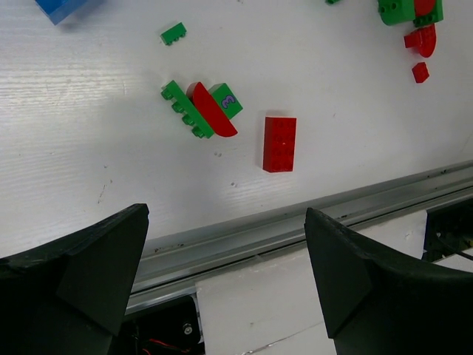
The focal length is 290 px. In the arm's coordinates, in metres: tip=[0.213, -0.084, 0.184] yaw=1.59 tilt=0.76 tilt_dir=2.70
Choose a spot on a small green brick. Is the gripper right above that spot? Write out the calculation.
Small green brick: at (173, 32)
Where the gripper would land: (166, 163)
Error right in the image ≈ 0.008 m
Error up in the image ≈ 0.127 m
Image right, in the arm's axes = (cos(yaw), sin(yaw)) = (cos(1.59), sin(1.59)) = (-0.019, 1.000)
Image up, in the arm's axes = (-sin(yaw), cos(yaw)) = (-1.000, -0.019)
Move = error right × image right + error up × image up = 0.008 × (-0.019, 1.000) + 0.127 × (-1.000, -0.019) = (-0.127, 0.006) m
Goal = tip + move = (0.213, -0.084) + (-0.127, 0.006) = (0.086, -0.078) m
Length of the move = √((-0.127)² + 0.006²) = 0.127 m
Lined up (within 0.02 m)? 0.127 ≥ 0.02, so no
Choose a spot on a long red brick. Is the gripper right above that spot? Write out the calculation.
Long red brick: at (279, 144)
Where the gripper would land: (166, 163)
Error right in the image ≈ 0.125 m
Error up in the image ≈ 0.018 m
Image right, in the arm's axes = (cos(yaw), sin(yaw)) = (cos(1.59), sin(1.59)) = (-0.019, 1.000)
Image up, in the arm's axes = (-sin(yaw), cos(yaw)) = (-1.000, -0.019)
Move = error right × image right + error up × image up = 0.125 × (-0.019, 1.000) + 0.018 × (-1.000, -0.019) = (-0.020, 0.125) m
Goal = tip + move = (0.213, -0.084) + (-0.020, 0.125) = (0.193, 0.041) m
Length of the move = √((-0.020)² + 0.125²) = 0.127 m
Lined up (within 0.02 m)? 0.127 ≥ 0.02, so no
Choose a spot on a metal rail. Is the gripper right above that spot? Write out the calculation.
Metal rail: at (251, 234)
Where the gripper would land: (166, 163)
Error right in the image ≈ 0.106 m
Error up in the image ≈ -0.100 m
Image right, in the arm's axes = (cos(yaw), sin(yaw)) = (cos(1.59), sin(1.59)) = (-0.019, 1.000)
Image up, in the arm's axes = (-sin(yaw), cos(yaw)) = (-1.000, -0.019)
Move = error right × image right + error up × image up = 0.106 × (-0.019, 1.000) + (-0.100) × (-1.000, -0.019) = (0.098, 0.108) m
Goal = tip + move = (0.213, -0.084) + (0.098, 0.108) = (0.311, 0.024) m
Length of the move = √(0.098² + 0.108²) = 0.146 m
Lined up (within 0.02 m)? 0.146 ≥ 0.02, so no
